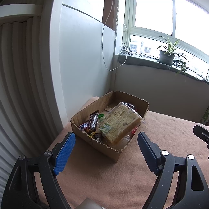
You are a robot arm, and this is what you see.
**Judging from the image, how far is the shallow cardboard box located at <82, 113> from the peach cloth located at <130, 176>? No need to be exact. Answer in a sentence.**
The straight-line distance between the shallow cardboard box located at <82, 113> and the peach cloth located at <130, 176> is 23 cm.

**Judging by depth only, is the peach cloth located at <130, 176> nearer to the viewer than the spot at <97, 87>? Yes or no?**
Yes

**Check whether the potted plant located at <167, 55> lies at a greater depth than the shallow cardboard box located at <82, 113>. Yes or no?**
Yes

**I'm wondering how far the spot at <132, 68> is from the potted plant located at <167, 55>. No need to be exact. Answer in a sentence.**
The potted plant located at <167, 55> and the spot at <132, 68> sit about 34 cm from each other.

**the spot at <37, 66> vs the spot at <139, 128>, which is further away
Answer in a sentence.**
Between the spot at <139, 128> and the spot at <37, 66>, the one that lies farther from the camera is the spot at <139, 128>.

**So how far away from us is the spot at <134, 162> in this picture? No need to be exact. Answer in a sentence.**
The range from the camera to the spot at <134, 162> is 22 cm.

